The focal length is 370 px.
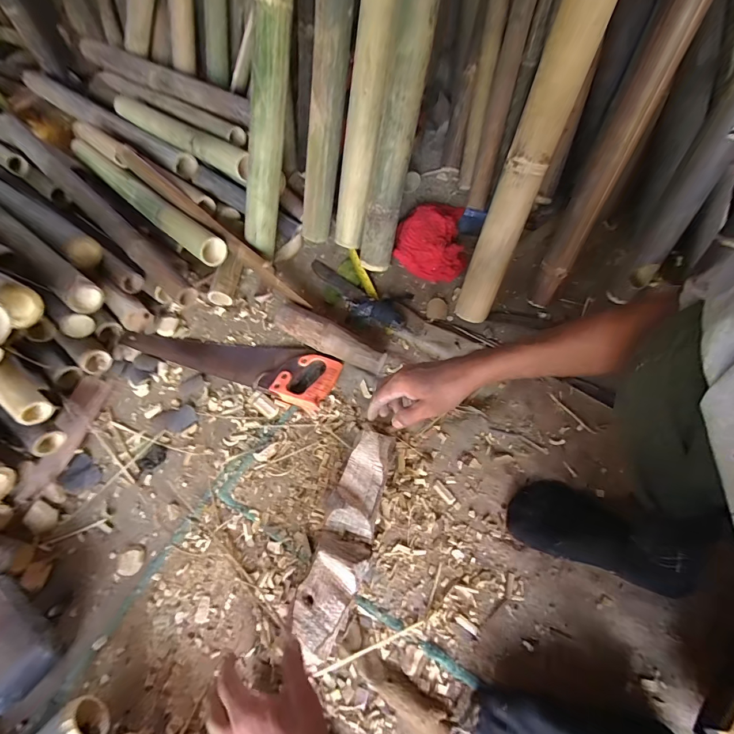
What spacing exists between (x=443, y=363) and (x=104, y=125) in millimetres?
1249

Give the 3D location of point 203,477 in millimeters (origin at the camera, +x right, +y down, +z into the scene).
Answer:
(-296, 201, 674)

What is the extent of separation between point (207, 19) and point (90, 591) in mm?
1556

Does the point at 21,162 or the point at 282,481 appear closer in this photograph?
the point at 282,481

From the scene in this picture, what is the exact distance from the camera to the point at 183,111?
1.018 meters

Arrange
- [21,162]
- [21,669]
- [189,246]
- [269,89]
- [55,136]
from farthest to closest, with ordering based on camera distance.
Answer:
1. [55,136]
2. [21,162]
3. [189,246]
4. [269,89]
5. [21,669]

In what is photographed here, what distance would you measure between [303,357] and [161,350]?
1.072ft

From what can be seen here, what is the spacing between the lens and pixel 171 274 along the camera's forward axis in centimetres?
80.6

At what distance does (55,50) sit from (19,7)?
0.120m

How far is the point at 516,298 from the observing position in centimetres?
83.0

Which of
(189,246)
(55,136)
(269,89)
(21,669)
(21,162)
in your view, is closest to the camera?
(21,669)

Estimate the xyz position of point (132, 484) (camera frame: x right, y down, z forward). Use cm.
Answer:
(-42.5, 21.3, 67.5)

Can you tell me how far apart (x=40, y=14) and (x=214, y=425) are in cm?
160.4

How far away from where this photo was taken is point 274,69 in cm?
68.7

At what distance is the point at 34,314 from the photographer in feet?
2.092

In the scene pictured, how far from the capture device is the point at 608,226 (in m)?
0.920

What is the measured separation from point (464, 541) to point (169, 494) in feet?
1.690

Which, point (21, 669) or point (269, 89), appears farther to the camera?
point (269, 89)

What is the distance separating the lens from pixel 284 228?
36.47 inches

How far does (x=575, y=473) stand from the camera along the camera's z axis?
0.635 m

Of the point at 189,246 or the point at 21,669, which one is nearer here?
the point at 21,669

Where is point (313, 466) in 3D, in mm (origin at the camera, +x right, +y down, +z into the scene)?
(-96, 180, 672)

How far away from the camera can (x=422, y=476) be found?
652mm
